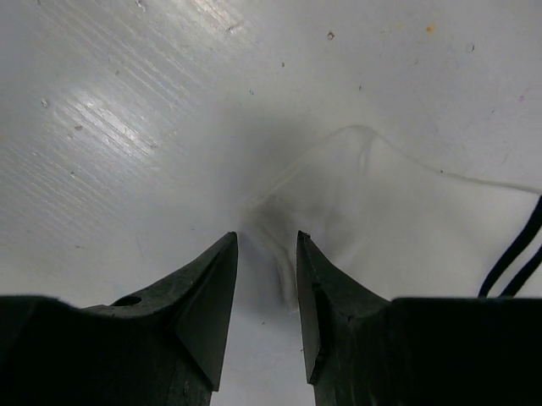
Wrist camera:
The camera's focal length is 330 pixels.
distance from camera to the spot at 156,172 in centimetres? No need to be exact. Spell it out.
Answer:
Fifteen centimetres
Depth of the spot at 304,163 from the viewer in centimetres? No need to be exact. Spell it out.
Answer:
Fifteen centimetres
Find the real distance, not the image one, between the spot at 219,85 and the spot at 96,300. Answer in centimetres. No need to be exact. Spell it out.
Answer:
Twelve centimetres
